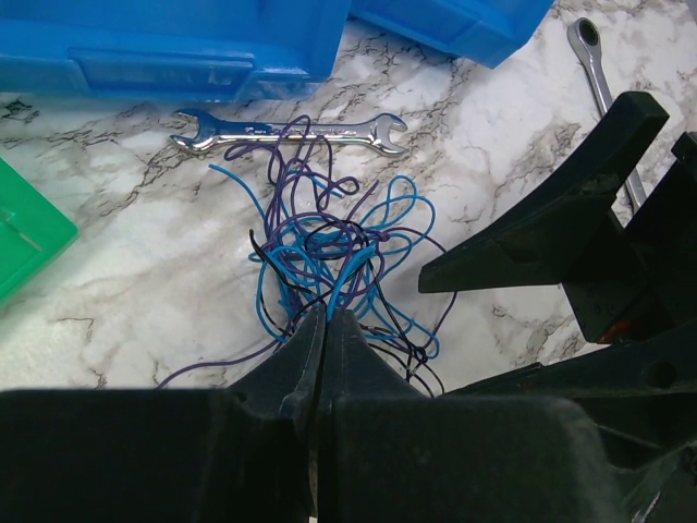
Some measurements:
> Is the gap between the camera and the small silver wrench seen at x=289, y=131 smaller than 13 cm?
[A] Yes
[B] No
B
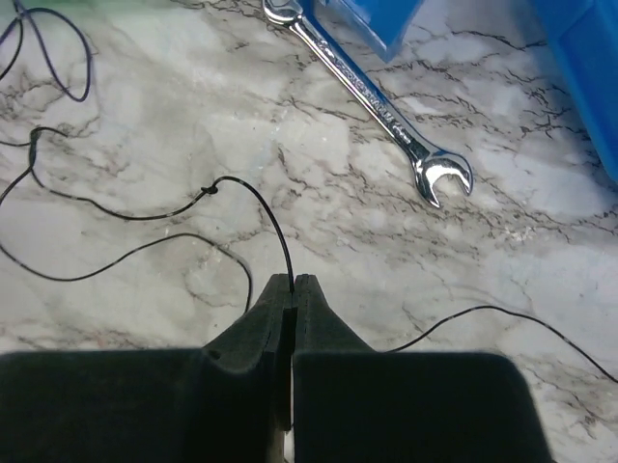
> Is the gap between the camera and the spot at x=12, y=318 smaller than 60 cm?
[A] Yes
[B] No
A
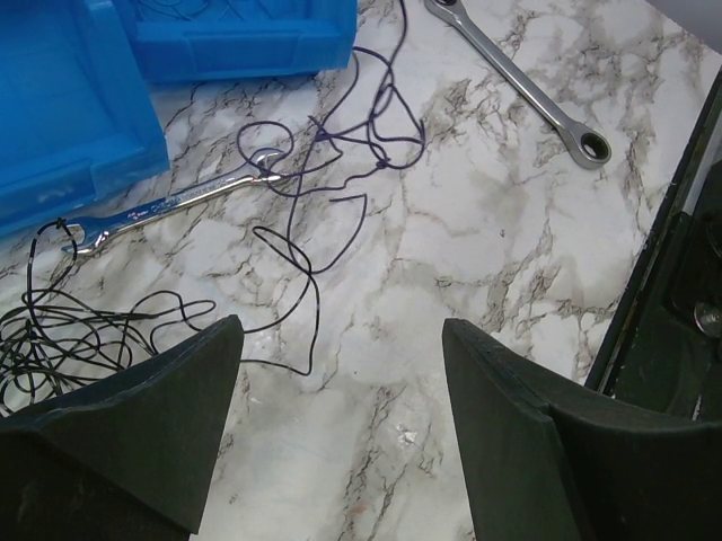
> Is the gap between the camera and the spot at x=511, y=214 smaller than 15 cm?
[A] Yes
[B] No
B
